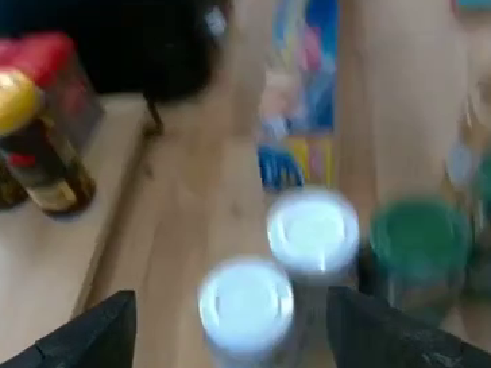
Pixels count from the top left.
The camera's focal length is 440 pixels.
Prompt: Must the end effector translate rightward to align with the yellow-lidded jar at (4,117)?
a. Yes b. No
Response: b

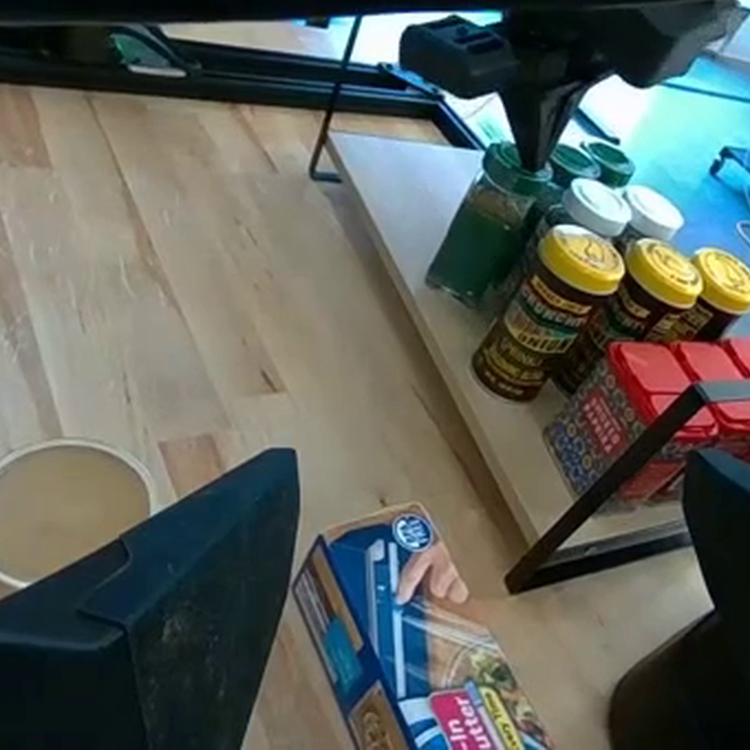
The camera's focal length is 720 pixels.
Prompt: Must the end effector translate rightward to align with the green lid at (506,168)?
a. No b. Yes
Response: b

